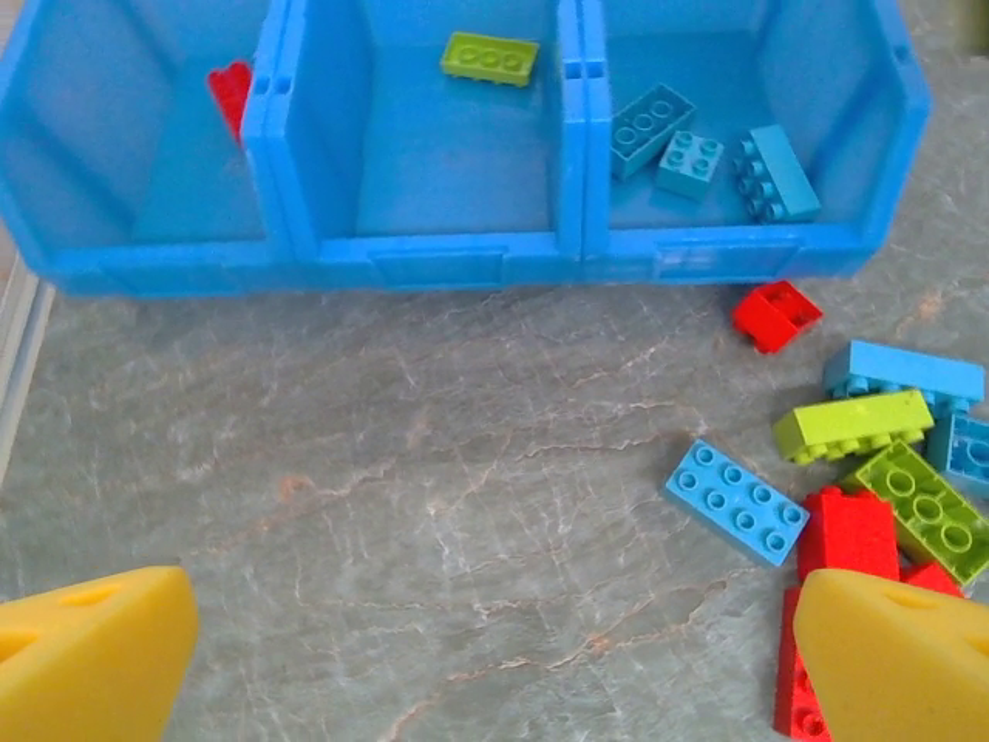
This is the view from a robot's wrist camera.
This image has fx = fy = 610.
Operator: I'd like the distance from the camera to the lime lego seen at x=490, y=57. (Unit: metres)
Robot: It's 0.431 metres away.
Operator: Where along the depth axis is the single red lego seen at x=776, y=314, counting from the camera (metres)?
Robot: Maybe 0.317 metres.
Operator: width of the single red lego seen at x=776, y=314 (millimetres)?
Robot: 33 millimetres
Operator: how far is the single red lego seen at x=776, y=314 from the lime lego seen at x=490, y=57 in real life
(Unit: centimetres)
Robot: Best guess: 27.0 centimetres.
